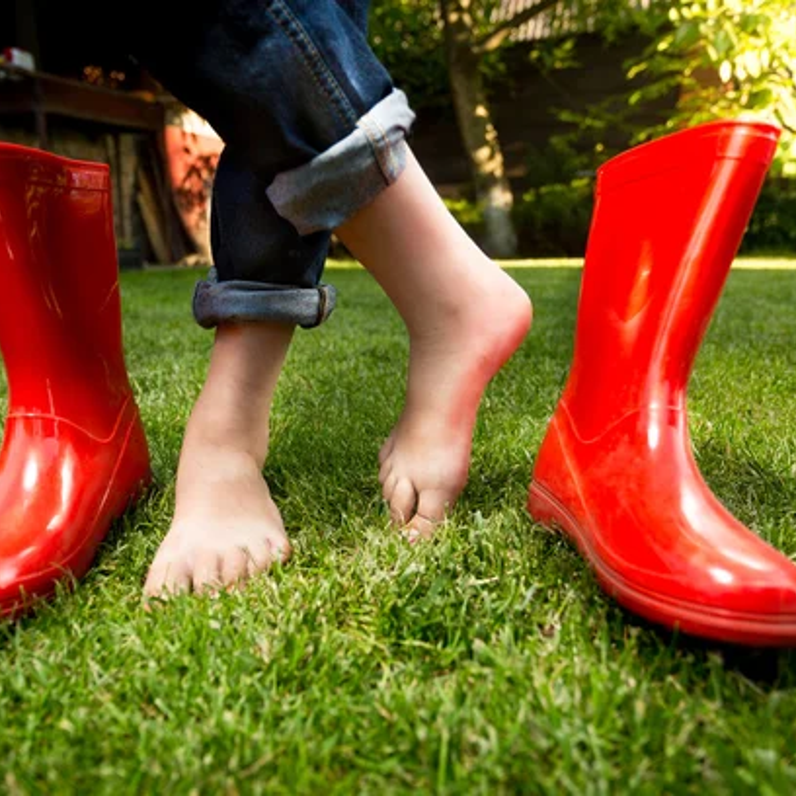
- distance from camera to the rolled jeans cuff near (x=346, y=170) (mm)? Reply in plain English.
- Estimated at 544 mm.
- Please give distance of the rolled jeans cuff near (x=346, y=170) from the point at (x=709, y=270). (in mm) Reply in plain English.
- 209 mm or so.
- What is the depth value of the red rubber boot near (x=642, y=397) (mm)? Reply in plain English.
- It's about 540 mm away.
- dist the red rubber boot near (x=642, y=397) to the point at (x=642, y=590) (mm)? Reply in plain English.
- The distance is about 122 mm.
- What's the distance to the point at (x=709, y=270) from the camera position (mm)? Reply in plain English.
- About 524 mm from the camera.
